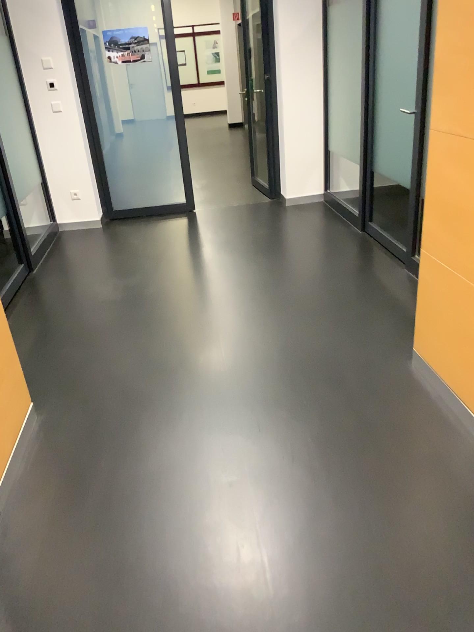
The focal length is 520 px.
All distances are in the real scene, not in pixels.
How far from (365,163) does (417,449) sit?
280 cm

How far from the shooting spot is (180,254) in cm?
428

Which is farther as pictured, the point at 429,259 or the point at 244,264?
the point at 244,264

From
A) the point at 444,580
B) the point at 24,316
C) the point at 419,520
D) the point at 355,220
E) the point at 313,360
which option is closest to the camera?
the point at 444,580

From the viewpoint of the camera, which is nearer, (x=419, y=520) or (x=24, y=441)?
(x=419, y=520)

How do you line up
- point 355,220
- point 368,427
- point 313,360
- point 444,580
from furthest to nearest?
1. point 355,220
2. point 313,360
3. point 368,427
4. point 444,580

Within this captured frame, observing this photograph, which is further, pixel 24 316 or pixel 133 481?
pixel 24 316

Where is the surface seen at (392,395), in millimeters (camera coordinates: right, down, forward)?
(696, 382, 2328)

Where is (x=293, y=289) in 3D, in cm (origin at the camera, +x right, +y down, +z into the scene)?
(38, -13, 344)

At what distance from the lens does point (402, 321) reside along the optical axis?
291 centimetres

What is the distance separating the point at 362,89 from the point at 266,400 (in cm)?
275

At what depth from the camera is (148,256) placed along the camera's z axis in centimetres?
430

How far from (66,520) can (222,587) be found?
62cm

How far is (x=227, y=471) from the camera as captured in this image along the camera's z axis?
6.46 feet

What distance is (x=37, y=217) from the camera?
197 inches

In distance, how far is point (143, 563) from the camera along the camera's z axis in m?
1.64

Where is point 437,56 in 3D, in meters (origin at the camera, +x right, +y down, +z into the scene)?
(0.73, -0.92, 1.91)

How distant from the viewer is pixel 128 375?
8.73 ft

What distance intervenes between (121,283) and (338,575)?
2723 millimetres

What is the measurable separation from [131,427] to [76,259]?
249cm

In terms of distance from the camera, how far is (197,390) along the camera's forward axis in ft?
8.14

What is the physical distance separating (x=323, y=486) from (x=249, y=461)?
0.30m

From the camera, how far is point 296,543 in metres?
1.65
